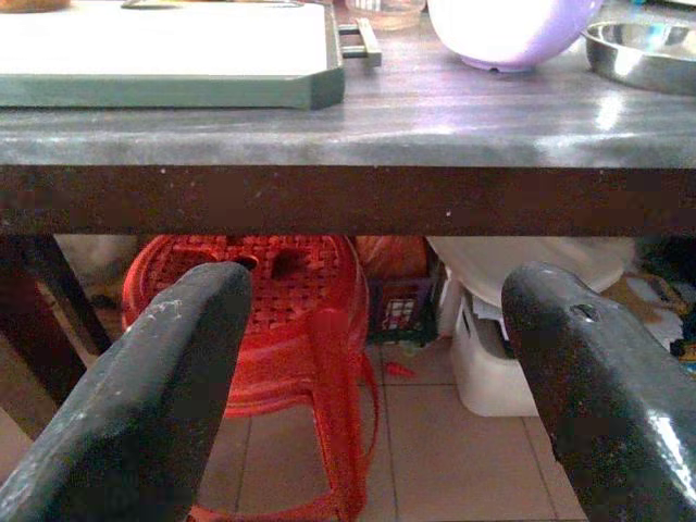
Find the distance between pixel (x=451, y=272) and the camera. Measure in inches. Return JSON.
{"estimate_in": 34.7}

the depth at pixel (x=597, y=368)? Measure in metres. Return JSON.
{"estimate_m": 0.066}

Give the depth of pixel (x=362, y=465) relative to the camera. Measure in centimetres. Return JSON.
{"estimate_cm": 69.6}

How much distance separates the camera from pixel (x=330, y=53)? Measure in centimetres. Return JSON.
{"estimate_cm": 30.9}

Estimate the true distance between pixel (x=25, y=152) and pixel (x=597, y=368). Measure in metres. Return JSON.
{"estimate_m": 0.305}

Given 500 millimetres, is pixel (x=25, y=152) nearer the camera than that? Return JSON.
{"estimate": true}

